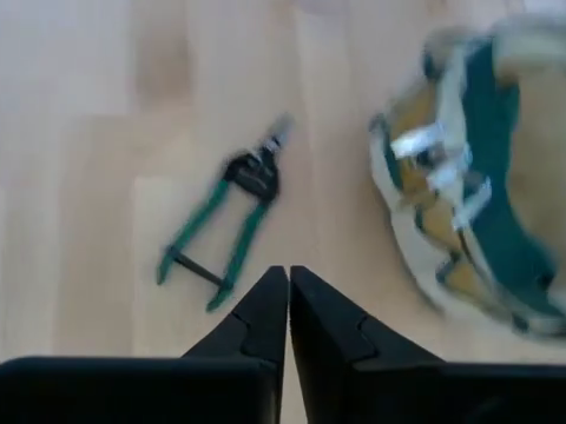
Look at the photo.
Is distance camera to the spot at 341,20 smaller than 20 inches? Write 1 for yes and 0 for no.
Answer: 1
In this picture, how far from the camera is the shears seen at 223,224?
Answer: The shears seen at 223,224 appears at a camera distance of 11.1 inches.
I want the depth gap: how far behind the spot at 526,256 is the spot at 54,79?
Answer: From the camera, the spot at 54,79 is more distant than the spot at 526,256 by 3.1 inches.
How far is the spot at 138,54 from me, looking through this camera?
Answer: From where the picture was taken, the spot at 138,54 is about 11.6 inches away.
From where this photo was taken, how far away is the spot at 361,143?
Answer: The range from the camera to the spot at 361,143 is 13.1 inches.
